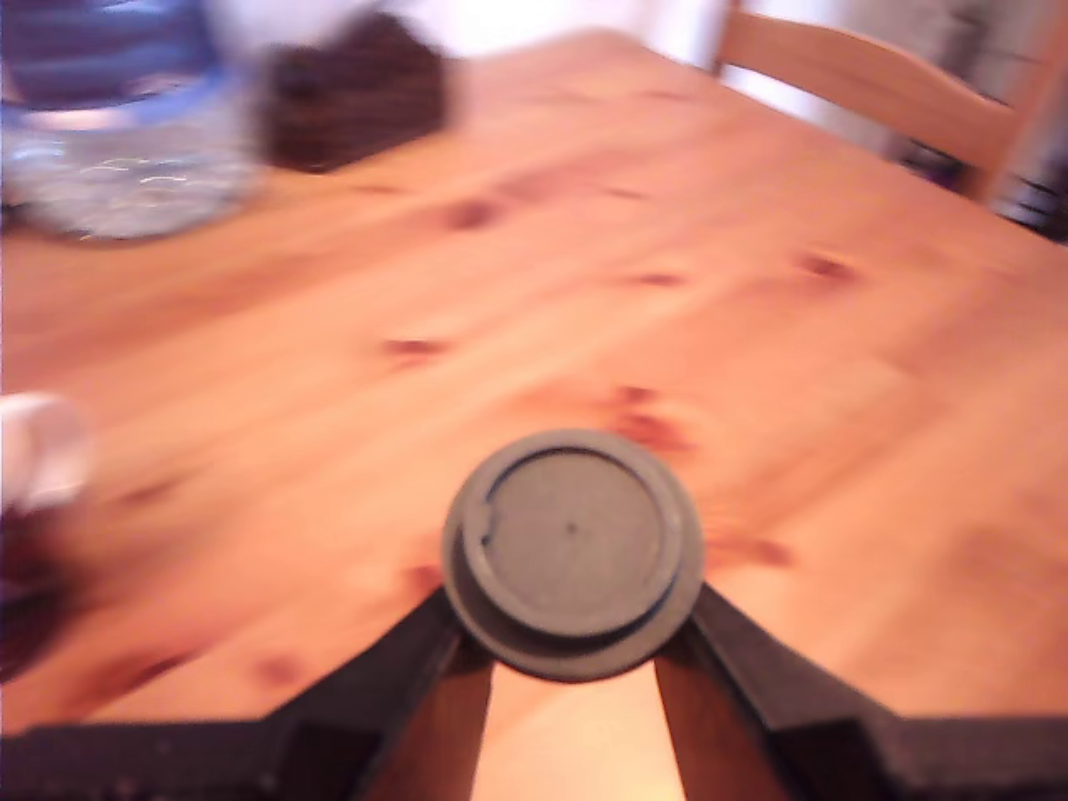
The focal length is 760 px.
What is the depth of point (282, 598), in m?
0.31
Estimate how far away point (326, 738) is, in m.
0.07
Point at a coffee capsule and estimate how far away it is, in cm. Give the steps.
Position in the image: (573, 551)
Edge pixels: (573, 429), (573, 681)
Span in the image = 681 - 429 = 252 px
Physical span ~ 3.4 cm
Depth = focal length * physical span / span in the image = 760 * 3.4 / 252 = 10.3 cm
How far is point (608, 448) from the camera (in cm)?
10.7
